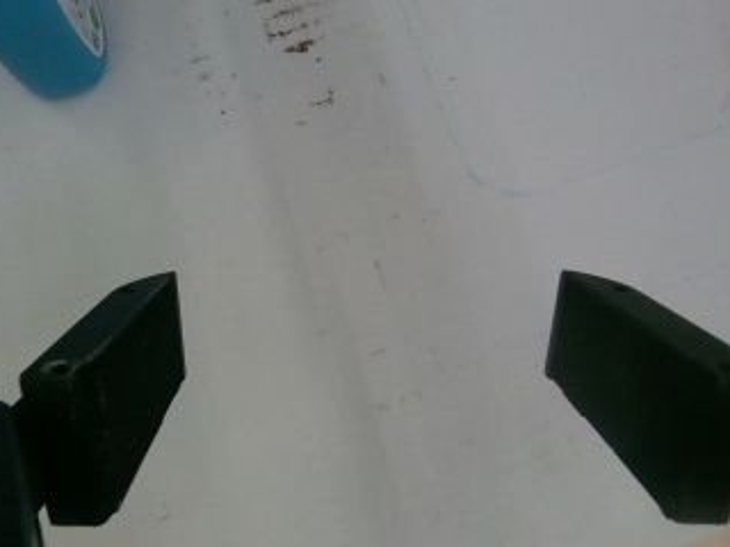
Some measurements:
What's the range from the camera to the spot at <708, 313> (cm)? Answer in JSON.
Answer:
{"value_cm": 28.0}
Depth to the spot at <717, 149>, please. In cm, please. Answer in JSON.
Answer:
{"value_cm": 29.5}
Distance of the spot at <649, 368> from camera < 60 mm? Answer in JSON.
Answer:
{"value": false}
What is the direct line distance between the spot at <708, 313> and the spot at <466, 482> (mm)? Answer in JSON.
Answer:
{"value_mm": 159}
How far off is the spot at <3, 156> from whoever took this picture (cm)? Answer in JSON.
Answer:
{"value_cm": 23.4}
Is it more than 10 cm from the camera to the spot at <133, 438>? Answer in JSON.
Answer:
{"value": false}
